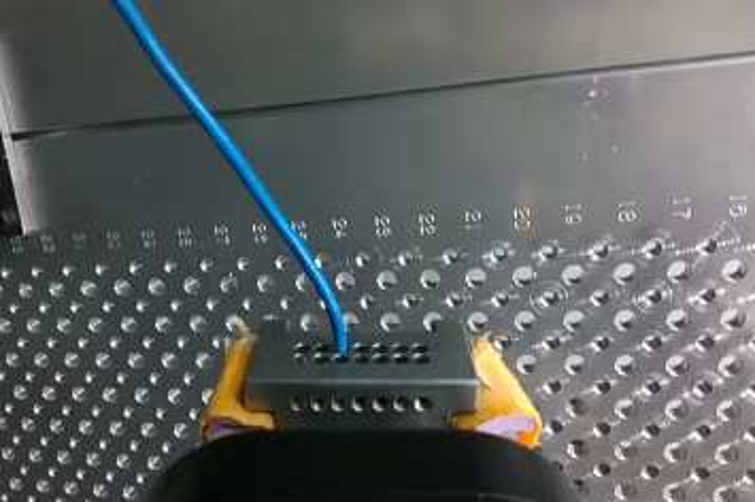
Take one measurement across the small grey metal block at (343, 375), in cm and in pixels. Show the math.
Actual size ≈ 3.9 cm
Edges: (247, 375), (475, 375)
Size in pixels = 475 - 247 = 228 px
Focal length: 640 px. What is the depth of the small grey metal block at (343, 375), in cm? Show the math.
Distance = focal length × actual size / size in pixels = 640 × 3.9 / 228 = 10.9 cm
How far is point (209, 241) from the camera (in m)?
0.31
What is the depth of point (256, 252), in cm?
30.5
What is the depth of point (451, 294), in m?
0.29
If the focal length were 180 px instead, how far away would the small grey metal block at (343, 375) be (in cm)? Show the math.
Distance = focal length × actual size / size in pixels = 180 × 3.9 / 228 = 3.1 cm
